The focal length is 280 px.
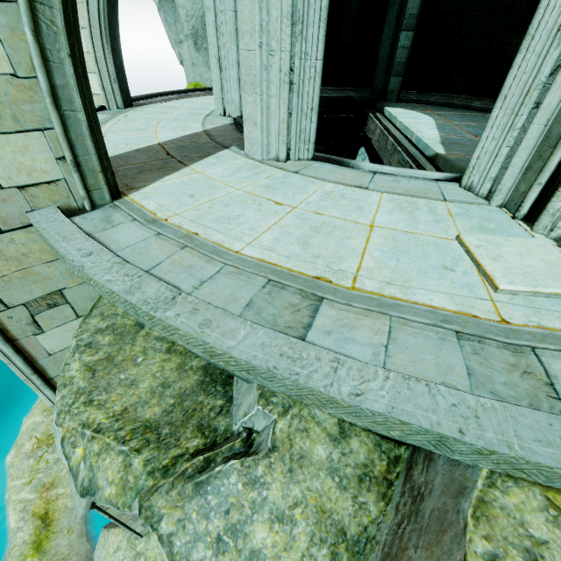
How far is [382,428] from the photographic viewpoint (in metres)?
1.38

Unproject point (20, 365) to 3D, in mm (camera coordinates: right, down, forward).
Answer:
(-3102, 1010, 3348)

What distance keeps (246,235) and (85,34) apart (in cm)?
766

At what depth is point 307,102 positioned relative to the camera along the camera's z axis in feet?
13.0

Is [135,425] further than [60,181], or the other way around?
[60,181]

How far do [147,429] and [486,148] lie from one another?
4.56 m

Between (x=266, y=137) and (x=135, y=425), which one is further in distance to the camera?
(x=266, y=137)

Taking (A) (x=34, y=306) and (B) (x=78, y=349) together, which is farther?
(A) (x=34, y=306)

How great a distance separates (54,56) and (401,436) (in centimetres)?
368

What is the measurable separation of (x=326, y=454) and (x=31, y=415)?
21.0 m

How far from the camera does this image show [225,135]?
18.3ft

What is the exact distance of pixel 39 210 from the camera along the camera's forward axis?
273cm

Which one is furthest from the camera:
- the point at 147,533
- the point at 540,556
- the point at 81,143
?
the point at 147,533

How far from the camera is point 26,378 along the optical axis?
3.62 meters

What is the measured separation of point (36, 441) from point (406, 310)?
2017 cm

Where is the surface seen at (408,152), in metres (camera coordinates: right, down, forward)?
(2.67, -2.65, 5.83)

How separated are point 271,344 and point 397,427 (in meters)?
0.74

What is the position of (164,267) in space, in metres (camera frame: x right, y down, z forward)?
(-0.93, -0.10, 2.25)

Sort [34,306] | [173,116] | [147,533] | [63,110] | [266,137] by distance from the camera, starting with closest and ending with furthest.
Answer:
[63,110] < [34,306] < [266,137] < [173,116] < [147,533]

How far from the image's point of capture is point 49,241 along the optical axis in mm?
2326

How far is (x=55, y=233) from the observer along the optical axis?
7.95 ft

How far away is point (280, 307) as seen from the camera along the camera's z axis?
1.95 m

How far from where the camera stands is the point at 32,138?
249 cm
